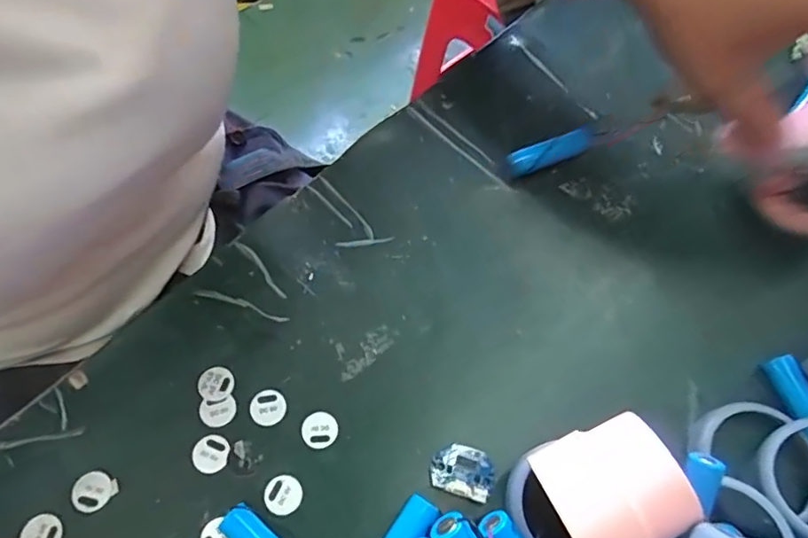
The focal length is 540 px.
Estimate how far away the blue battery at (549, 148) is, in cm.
30.2
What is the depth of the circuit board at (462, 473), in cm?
24.8
